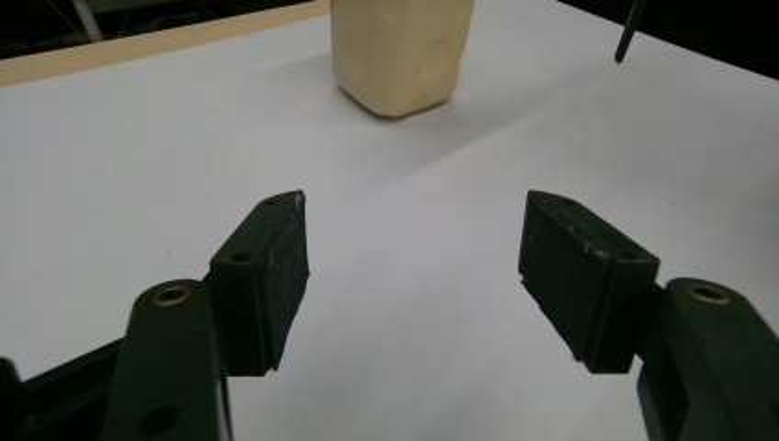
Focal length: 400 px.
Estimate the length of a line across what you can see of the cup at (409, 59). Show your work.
Actual size ≈ 9.5 cm
Opposite edges: (333, 59), (460, 59)
Apparent size = 460 - 333 = 127 px
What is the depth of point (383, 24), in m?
0.249
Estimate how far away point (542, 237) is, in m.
0.098
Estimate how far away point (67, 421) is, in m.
0.061
